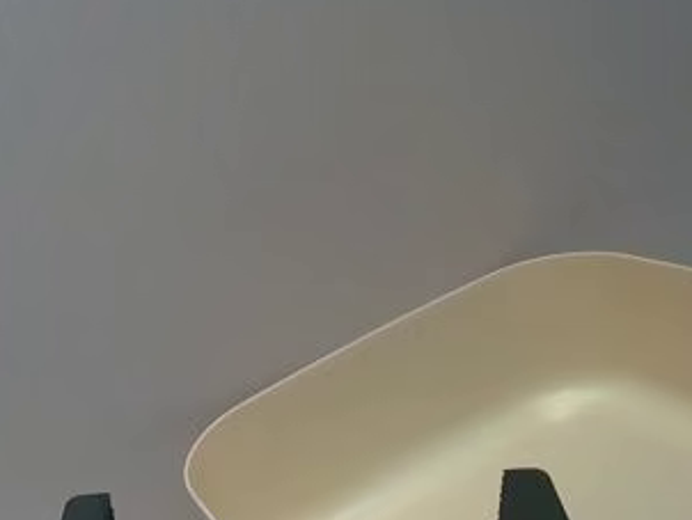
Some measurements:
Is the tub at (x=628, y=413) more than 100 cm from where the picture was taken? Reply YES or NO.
NO
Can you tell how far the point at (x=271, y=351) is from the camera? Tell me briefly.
40.4 cm, roughly.
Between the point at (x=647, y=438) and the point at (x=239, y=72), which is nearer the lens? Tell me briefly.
The point at (x=239, y=72) is nearer the lens.
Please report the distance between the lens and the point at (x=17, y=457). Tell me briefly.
The camera is 34.6 cm from the point at (x=17, y=457).
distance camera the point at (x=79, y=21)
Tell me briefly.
It's about 32.8 cm away.
